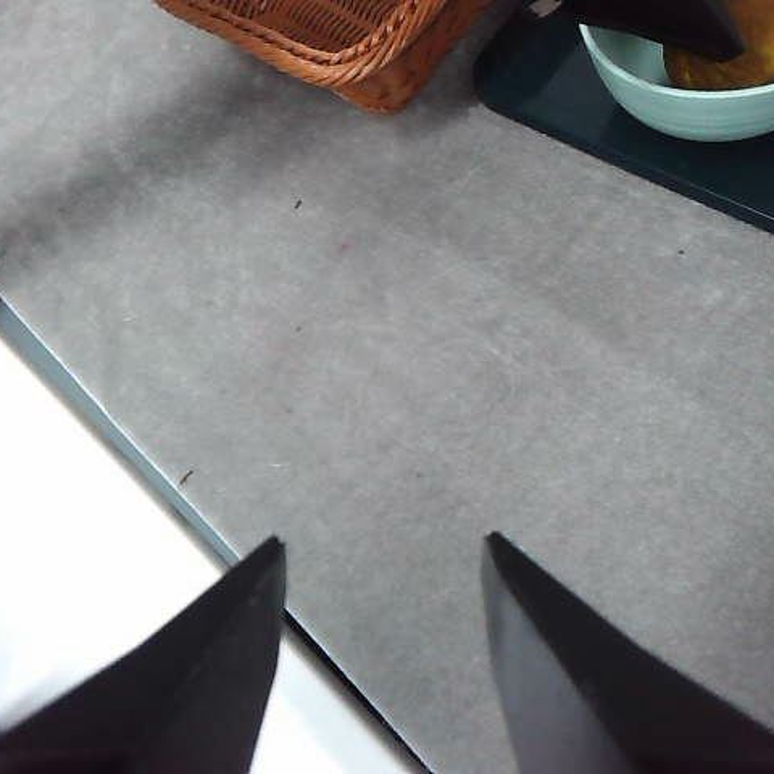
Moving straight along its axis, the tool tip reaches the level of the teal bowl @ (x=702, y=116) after 20 centimetres.
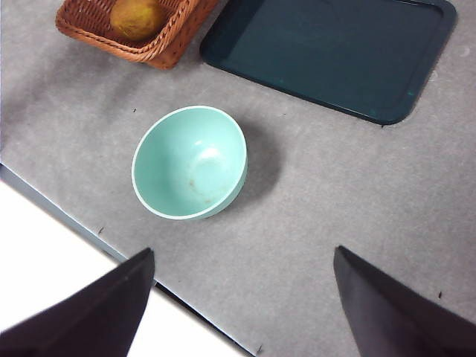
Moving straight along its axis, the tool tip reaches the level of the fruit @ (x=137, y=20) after 37 centimetres.
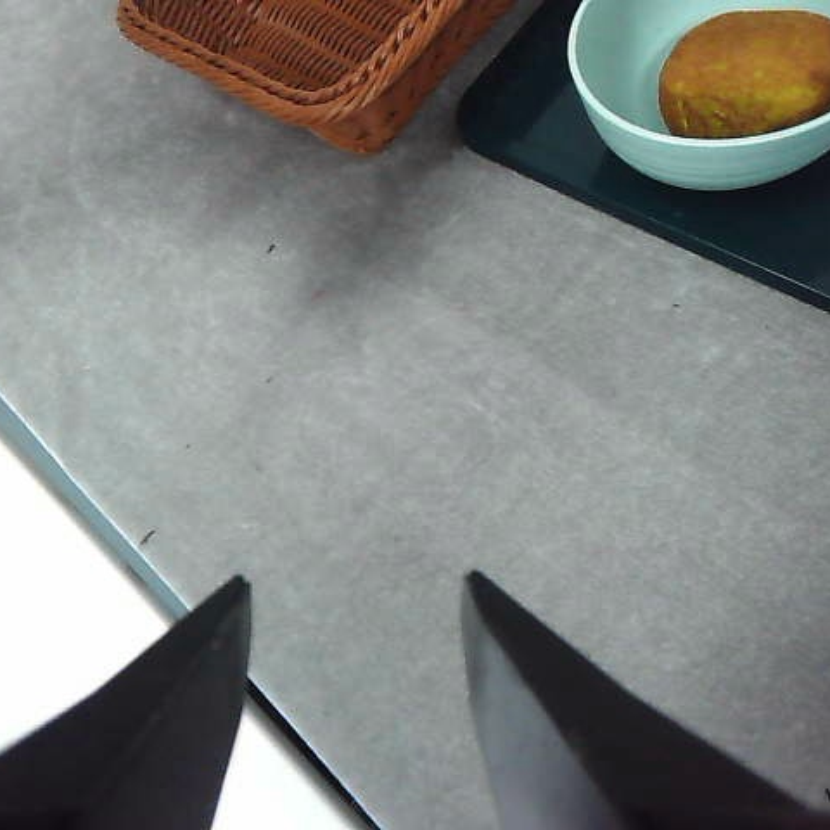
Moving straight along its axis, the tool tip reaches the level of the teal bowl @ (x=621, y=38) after 27 centimetres.
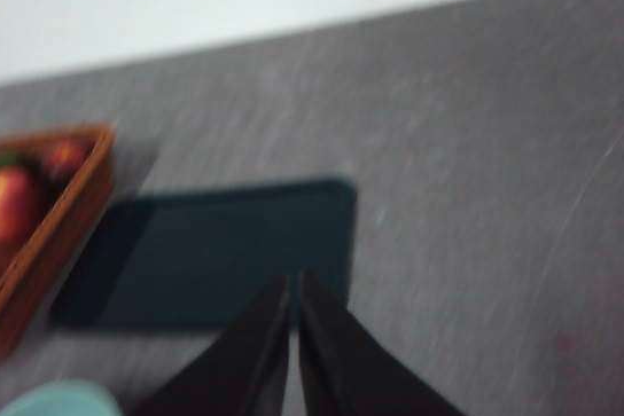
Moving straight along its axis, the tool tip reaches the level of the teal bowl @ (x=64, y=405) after 16 centimetres.
